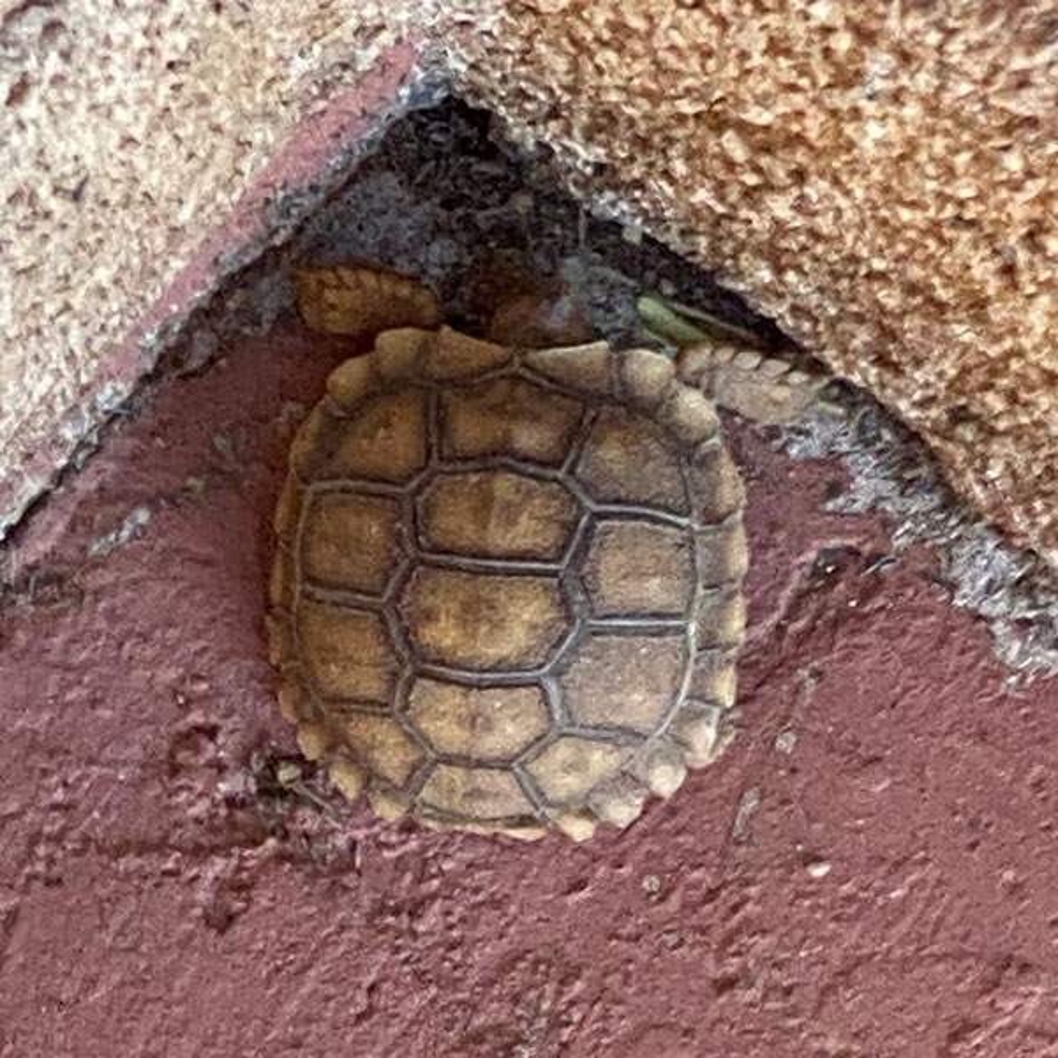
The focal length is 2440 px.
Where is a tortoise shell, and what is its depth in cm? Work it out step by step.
Pixel: (506, 581)
Endpoints: (489, 344), (528, 834)
Size in the image = sqrt((528 - 489)^2 + (834 - 344)^2) = 492 px
Real size ≈ 5.1 cm
Distance from the camera = focal length * real size / size in the image = 2440 * 5.1 / 492 = 25.3 cm
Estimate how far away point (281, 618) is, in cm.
26.4
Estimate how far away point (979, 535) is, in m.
0.26
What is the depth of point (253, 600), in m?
0.27
